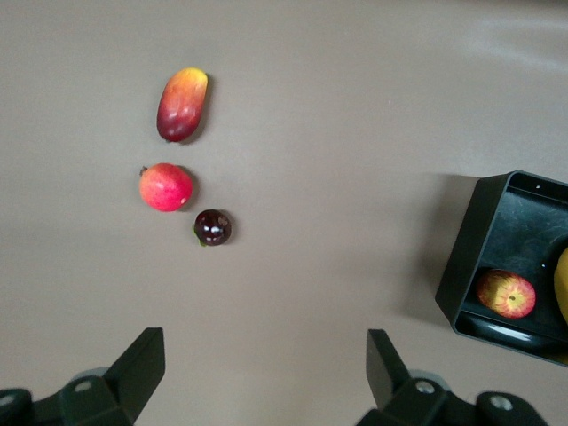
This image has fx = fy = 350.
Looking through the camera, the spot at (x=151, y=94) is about 57.7cm away.
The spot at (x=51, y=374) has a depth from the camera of 65.5cm.
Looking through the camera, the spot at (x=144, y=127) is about 58.5cm away.
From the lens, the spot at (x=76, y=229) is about 61.6cm away.
